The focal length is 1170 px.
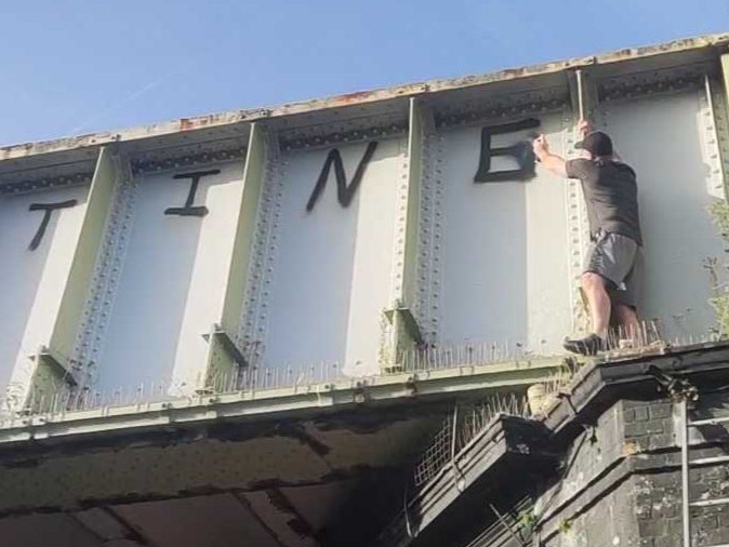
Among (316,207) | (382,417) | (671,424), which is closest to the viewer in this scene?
(671,424)

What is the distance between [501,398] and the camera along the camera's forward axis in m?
7.90

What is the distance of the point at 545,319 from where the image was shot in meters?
8.45

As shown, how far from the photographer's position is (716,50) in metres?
9.03

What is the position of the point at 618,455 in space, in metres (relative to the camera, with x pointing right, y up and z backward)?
(1.46, -1.05, -6.65)

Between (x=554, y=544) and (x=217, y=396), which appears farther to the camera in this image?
(x=217, y=396)

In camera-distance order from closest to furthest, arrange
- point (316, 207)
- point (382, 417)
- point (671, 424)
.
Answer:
1. point (671, 424)
2. point (382, 417)
3. point (316, 207)

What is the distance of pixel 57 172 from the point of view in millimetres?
10653

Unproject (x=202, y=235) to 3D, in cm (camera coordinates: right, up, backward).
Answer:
(-133, 32, -986)

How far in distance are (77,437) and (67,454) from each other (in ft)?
0.81

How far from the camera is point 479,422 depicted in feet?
25.8

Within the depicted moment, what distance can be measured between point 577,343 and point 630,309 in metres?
0.63

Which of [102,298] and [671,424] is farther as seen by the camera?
[102,298]

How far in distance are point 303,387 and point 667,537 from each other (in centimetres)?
286

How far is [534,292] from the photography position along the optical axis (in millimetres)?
8597

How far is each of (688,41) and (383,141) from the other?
263cm

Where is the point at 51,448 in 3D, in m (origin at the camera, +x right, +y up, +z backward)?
(-2.24, -1.25, -8.61)

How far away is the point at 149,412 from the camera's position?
8353 mm

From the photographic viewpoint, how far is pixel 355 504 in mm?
9219

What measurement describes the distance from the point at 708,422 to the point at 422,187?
357 cm

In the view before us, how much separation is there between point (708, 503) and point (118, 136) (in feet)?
20.5

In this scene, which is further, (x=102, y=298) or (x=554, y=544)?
(x=102, y=298)

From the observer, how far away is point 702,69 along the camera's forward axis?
9242 millimetres
